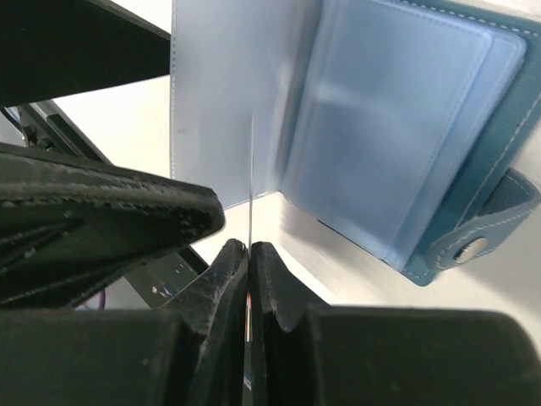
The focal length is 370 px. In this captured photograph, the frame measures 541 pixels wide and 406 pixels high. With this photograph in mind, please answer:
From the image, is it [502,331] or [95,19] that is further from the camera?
[95,19]

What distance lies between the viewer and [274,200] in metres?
0.208

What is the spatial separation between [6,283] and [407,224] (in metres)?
0.133

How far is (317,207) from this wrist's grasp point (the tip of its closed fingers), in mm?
44

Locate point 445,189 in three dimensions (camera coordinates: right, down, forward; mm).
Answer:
(62, -5, 132)

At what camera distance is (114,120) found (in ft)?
0.978

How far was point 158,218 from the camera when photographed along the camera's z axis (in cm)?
8.6

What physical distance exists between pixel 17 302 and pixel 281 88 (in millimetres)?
121

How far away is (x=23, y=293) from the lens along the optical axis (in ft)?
0.283

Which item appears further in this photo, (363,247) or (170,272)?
(170,272)

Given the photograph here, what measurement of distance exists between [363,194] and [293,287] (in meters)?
0.075

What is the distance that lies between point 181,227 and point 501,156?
104mm

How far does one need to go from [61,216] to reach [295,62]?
0.368 feet

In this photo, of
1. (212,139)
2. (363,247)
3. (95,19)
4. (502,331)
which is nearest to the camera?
(502,331)

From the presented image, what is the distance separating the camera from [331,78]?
0.472 ft

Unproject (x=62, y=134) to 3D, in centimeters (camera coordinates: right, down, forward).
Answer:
(-22.6, -7.5, 38.3)

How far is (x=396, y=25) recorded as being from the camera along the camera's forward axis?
0.401 ft

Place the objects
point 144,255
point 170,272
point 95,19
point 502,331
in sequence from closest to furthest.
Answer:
point 502,331, point 144,255, point 95,19, point 170,272

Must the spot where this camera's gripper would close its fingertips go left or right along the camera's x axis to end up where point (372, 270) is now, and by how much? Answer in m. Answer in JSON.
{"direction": "right", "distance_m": 0.059}

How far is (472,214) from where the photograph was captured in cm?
13.5

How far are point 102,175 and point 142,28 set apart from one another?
2.94 inches

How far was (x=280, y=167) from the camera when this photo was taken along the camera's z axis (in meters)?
0.181

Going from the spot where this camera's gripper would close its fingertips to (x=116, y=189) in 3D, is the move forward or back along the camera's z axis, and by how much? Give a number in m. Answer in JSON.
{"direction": "back", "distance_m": 0.074}

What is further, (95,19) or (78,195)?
(95,19)

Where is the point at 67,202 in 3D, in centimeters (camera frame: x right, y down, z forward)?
(-4.1, 0.0, 7.2)

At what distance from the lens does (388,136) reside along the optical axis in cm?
13.8

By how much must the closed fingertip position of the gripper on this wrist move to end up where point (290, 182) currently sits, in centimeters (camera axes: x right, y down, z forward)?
(1.8, -2.8, 3.3)
